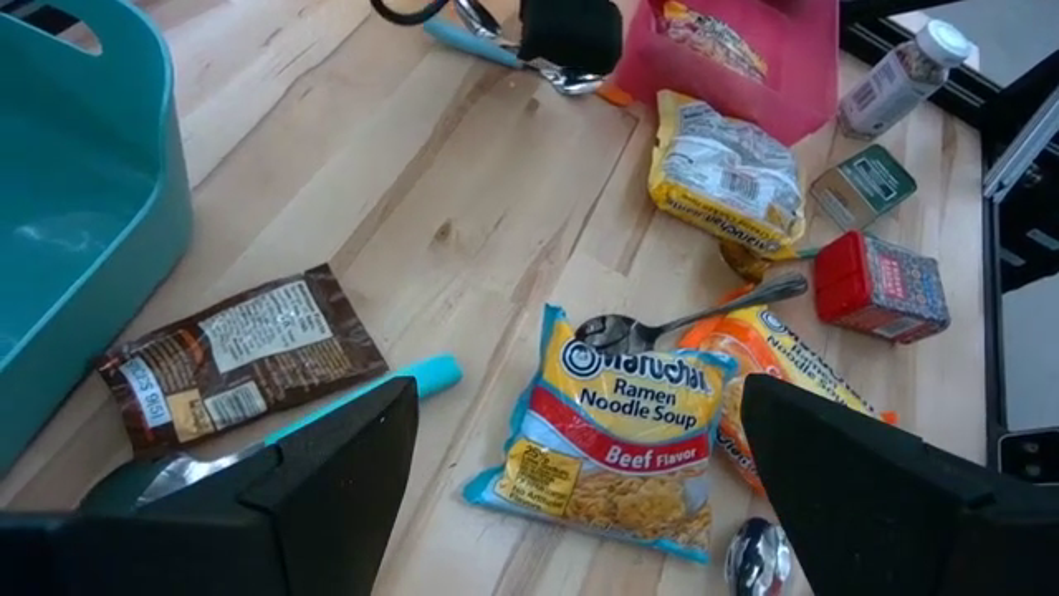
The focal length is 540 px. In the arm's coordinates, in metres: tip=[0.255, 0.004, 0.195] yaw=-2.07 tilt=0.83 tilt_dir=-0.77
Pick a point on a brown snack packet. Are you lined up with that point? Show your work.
Brown snack packet: at (240, 356)
Where the gripper would land, going straight down: (446, 498)
Offset right in the image ≈ -0.113 m
Offset up in the image ≈ 0.066 m
Image right, in the arm's axes = (cos(yaw), sin(yaw)) = (cos(-2.07), sin(-2.07)) = (-0.479, -0.878)
Image up, in the arm's axes = (-sin(yaw), cos(yaw)) = (0.878, -0.479)
Move = offset right × image right + offset up × image up = -0.113 × (-0.479, -0.878) + 0.066 × (0.878, -0.479) = (0.112, 0.068) m
Target = tip + move = (0.255, 0.004) + (0.112, 0.068) = (0.367, 0.072) m
Length of the move = √(0.112² + 0.068²) = 0.131 m
Lined up (within 0.02 m)? 0.131 ≥ 0.02, so no
